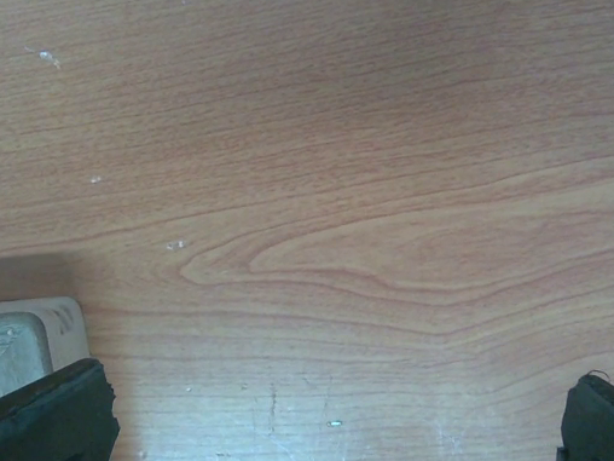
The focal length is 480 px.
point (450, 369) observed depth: 17.1 centimetres.
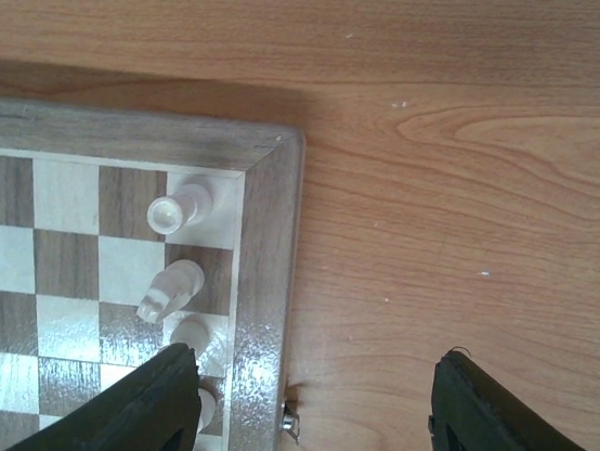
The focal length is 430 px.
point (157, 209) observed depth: 15.1 centimetres.
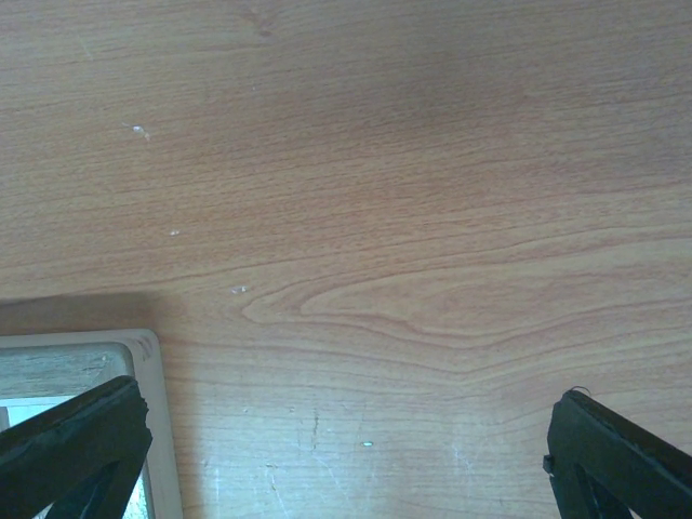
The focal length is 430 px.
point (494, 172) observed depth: 17.3 centimetres.
